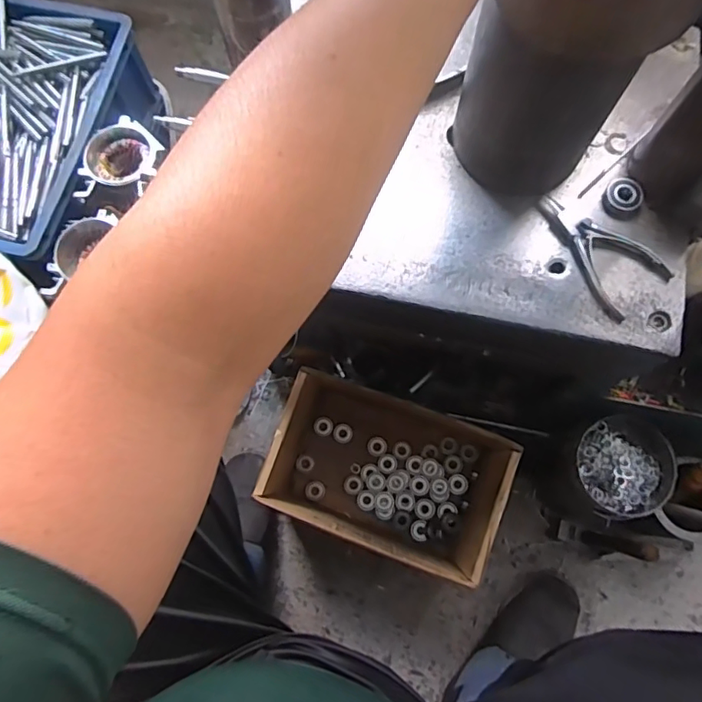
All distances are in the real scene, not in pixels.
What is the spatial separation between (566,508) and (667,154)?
57.3 centimetres

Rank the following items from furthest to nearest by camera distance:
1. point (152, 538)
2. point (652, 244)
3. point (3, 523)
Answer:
point (652, 244) → point (152, 538) → point (3, 523)

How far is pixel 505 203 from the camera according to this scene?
1.740ft

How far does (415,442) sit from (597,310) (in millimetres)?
435

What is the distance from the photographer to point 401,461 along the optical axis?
0.864 metres

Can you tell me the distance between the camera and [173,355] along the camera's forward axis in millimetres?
196

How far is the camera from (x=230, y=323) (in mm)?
205

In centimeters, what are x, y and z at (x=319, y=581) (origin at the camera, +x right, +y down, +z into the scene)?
(-5.1, 36.7, 85.5)

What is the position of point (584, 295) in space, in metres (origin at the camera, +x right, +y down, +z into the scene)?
(0.218, -0.052, 0.504)

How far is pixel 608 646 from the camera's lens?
467mm

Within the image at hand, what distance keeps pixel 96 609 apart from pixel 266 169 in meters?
0.167

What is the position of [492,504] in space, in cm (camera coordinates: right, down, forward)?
(18.2, 19.7, 69.2)

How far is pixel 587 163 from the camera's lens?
0.541 metres

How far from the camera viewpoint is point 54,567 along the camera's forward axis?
177 mm

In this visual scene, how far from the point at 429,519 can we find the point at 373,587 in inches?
5.49

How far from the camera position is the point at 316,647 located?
496 millimetres

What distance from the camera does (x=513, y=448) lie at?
2.306 feet

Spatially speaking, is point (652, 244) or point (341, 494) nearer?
point (652, 244)

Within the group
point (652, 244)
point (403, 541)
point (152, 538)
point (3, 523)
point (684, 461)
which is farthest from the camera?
point (403, 541)

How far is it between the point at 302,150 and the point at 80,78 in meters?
0.754

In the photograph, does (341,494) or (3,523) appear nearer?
(3,523)

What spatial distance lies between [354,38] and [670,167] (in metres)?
0.407
